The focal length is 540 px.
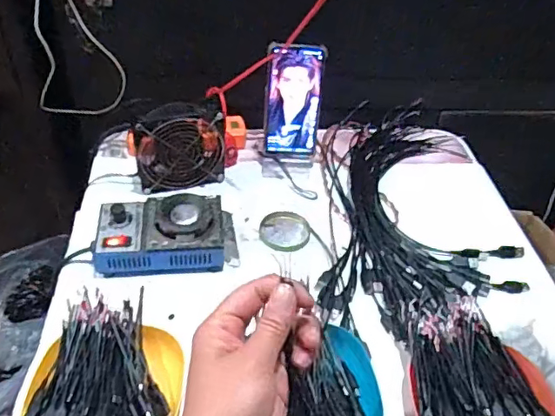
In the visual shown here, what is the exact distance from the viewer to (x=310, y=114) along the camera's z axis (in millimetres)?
761

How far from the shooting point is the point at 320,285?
2.073 ft

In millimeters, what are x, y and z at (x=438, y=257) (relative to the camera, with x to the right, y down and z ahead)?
(203, 62, 676)

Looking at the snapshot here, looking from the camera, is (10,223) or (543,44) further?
(10,223)

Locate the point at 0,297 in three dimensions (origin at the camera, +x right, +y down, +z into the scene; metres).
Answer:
(-0.503, 0.162, 0.974)

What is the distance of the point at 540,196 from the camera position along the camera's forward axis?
101.0 cm

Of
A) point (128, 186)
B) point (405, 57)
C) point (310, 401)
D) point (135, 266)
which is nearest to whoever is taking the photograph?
point (310, 401)

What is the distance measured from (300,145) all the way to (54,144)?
433mm

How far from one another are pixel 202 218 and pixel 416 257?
0.267 metres

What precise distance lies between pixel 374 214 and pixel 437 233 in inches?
3.40

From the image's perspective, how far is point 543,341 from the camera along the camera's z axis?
589mm

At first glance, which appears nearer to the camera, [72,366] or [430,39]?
[72,366]

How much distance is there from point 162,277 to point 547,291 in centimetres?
46.2

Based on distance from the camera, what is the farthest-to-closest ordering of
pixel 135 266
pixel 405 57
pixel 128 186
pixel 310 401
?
pixel 405 57
pixel 128 186
pixel 135 266
pixel 310 401

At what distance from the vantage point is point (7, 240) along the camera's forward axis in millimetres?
950

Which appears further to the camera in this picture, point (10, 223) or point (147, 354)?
point (10, 223)

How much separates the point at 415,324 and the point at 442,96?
448mm

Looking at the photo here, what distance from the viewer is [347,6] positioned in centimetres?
78.8

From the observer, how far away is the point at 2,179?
89.9cm

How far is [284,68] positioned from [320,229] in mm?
223

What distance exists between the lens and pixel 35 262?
3.242 ft

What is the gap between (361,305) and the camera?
62.4cm

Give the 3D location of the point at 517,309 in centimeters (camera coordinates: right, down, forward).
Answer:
(27.8, 11.7, 62.2)
